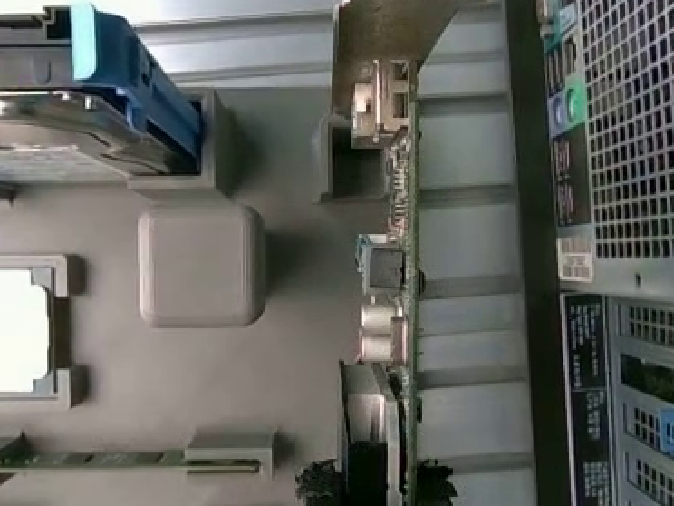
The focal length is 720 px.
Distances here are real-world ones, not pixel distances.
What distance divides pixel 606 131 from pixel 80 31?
173 mm

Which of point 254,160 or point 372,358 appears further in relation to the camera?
point 254,160

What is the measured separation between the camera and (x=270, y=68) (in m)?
0.315

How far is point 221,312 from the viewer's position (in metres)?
0.169

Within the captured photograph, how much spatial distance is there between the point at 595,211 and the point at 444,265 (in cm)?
7.6

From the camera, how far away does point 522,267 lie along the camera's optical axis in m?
0.301

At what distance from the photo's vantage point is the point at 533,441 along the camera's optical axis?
301 millimetres

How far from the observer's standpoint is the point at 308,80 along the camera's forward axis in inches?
12.40

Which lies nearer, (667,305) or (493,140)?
(667,305)

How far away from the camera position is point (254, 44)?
1.033 feet

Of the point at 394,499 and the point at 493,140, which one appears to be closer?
the point at 394,499

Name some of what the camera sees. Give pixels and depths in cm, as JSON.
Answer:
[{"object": "gpu", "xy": [386, 298], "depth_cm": 15.8}]

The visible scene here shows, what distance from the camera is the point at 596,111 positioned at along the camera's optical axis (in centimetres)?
25.2

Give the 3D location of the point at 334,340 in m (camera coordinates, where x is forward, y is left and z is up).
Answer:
(0.308, 0.001, -0.038)

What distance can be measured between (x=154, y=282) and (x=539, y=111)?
193 mm

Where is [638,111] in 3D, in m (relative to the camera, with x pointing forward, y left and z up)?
(0.222, -0.093, 0.044)

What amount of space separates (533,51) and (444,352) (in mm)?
133

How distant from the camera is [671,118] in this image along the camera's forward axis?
0.202 m
